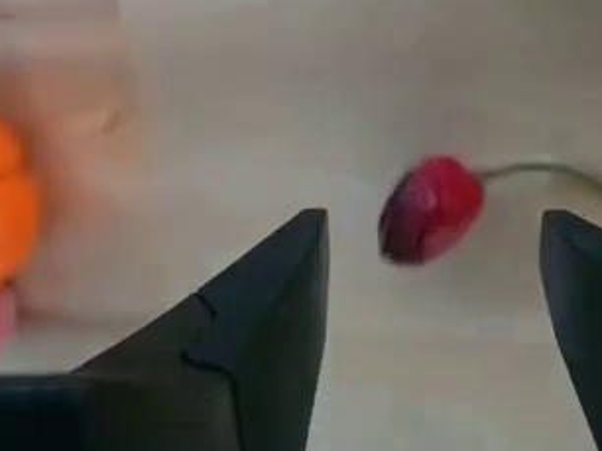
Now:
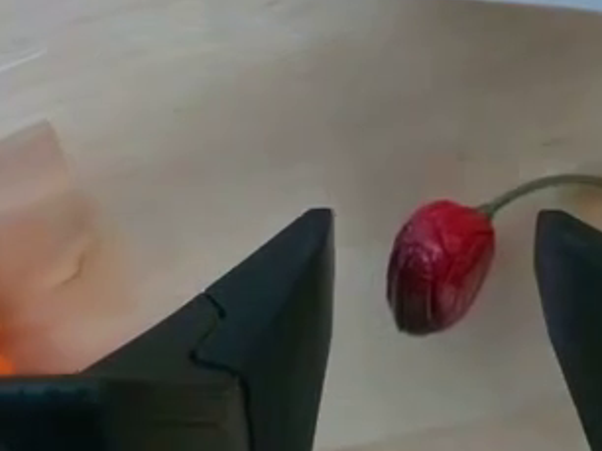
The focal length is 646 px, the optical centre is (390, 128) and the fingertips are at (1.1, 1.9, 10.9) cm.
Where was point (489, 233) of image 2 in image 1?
[481, 196]
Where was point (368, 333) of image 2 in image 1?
[359, 252]
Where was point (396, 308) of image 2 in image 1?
[384, 241]
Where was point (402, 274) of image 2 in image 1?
[396, 214]
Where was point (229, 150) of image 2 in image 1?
[269, 59]
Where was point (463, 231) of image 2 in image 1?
[458, 192]
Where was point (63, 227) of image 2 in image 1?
[104, 81]
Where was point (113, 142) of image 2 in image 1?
[167, 21]
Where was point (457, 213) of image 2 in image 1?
[457, 175]
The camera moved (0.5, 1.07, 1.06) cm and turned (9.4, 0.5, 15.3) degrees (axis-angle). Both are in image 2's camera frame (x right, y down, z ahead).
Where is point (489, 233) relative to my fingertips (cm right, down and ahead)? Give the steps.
In image 1: (481, 196)
Lens distortion: small
Corrected for the turn = (481, 196) rotated by (-9.4, -0.5, -15.3) degrees = (507, 278)
Shift in y = 278 - 233 = 45 px
Pixels from centre = 278 - 128 = 150 px
Depth = (focal length × move down - pixels from centre × move ahead) / shift = (646 × 1.07 - 150 × 1.06) / 45 = (691.22 - 159) / 45 = 532.22 / 45 = 11.8 cm
Right of the camera = (x - centre x) × depth / focal length = (489 - 390) × 11.8 / 646 = 1.8 cm
Down from the camera = (y - centre y) × depth / focal length = (233 - 128) × 11.8 / 646 = 1.9 cm
From the fingertips = (right, down, depth) - fingertips = (1.8, 1.9, 11.8) - (1.1, 1.9, 10.9) = (0.7, 0.0, 0.9) cm
If I closed now, would that point be between the fingertips? maybe
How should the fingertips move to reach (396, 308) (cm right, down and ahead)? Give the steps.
In image 1: (384, 241)
Lens distortion: small
Corrected for the turn = (384, 241) rotated by (-9.4, -0.5, -15.3) degrees = (424, 351)
Shift in y = 351 - 308 = 43 px
Pixels from centre = 351 - 128 = 223 px
Depth = (focal length × move down - pixels from centre × move ahead) / shift = (646 × 1.07 - 223 × 1.06) / 43 = (691.22 - 236.38) / 43 = 454.84 / 43 = 10.6 cm
Right of the camera = (x - centre x) × depth / focal length = (396 - 390) × 10.6 / 646 = 0.1 cm
Down from the camera = (y - centre y) × depth / focal length = (308 - 128) × 10.6 / 646 = 3.0 cm
From the fingertips = (right, down, depth) - fingertips = (0.1, 3.0, 10.6) - (1.1, 1.9, 10.9) = (-1.0, 1.1, -0.3) cm
If I closed now, would that point be between the fingertips? yes
